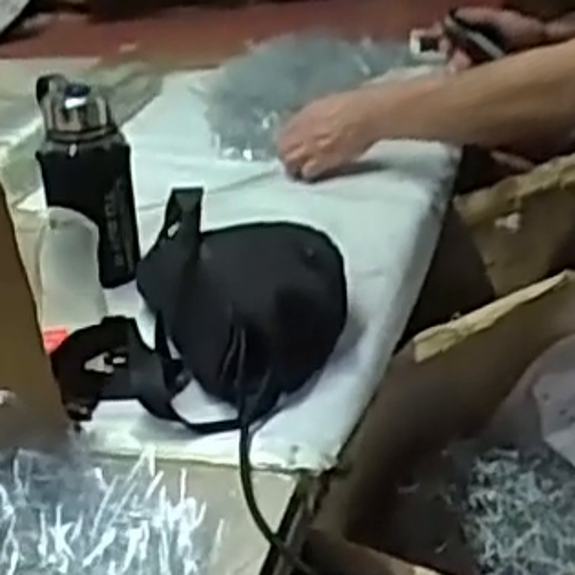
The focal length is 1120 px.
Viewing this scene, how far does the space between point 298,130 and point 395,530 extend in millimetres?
569

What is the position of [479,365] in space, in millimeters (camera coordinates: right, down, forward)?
(177, 74, 1071)

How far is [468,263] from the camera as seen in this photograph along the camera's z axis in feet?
4.655

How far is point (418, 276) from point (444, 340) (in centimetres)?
12.0

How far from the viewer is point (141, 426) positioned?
803 mm

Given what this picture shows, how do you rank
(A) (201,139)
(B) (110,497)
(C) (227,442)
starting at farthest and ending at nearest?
(A) (201,139), (C) (227,442), (B) (110,497)

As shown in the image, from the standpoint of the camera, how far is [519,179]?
142.5 centimetres

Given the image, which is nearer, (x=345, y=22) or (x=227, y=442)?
(x=227, y=442)

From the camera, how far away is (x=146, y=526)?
26.21 inches

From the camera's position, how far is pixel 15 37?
2.467m

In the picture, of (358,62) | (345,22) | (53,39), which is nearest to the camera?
(358,62)

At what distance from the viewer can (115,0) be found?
2688mm

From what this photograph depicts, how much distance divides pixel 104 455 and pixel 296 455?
0.134 m

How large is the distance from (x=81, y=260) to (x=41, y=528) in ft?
1.090

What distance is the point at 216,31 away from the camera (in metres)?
2.535

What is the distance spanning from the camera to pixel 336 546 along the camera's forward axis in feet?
2.717

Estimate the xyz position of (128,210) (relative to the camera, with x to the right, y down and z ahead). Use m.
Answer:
(-0.152, -0.073, 1.077)

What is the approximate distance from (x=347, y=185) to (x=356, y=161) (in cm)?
6.0

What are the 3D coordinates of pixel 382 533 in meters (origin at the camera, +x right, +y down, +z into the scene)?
(0.093, 0.239, 1.088)

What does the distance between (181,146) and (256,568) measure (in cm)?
97.8

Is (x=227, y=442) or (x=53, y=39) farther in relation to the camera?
(x=53, y=39)

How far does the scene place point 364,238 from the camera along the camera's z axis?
1.254m

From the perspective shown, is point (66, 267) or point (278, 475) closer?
point (278, 475)
